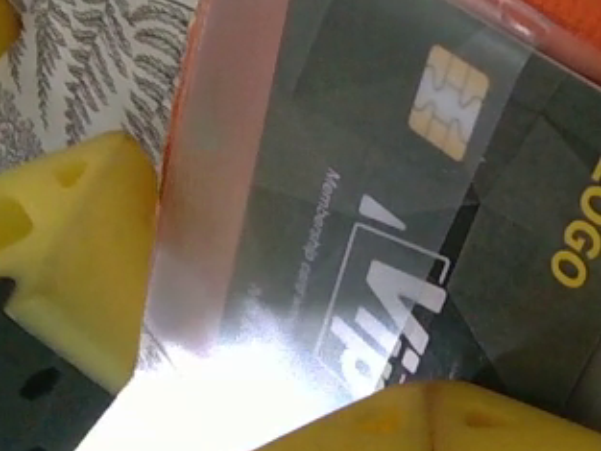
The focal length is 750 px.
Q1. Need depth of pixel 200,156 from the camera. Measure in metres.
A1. In camera coordinates, pixel 200,156 has a depth of 0.127 metres.

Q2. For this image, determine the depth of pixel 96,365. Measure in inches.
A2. Pixel 96,365 appears at a camera distance of 5.0 inches.

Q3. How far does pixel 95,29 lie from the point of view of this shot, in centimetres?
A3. Pixel 95,29 appears at a camera distance of 15.0 centimetres.

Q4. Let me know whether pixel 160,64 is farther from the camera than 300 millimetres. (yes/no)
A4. No

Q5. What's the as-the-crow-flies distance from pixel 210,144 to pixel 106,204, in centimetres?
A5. Pixel 210,144 and pixel 106,204 sit about 1.9 centimetres from each other.

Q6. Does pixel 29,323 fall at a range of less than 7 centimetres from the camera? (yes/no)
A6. No

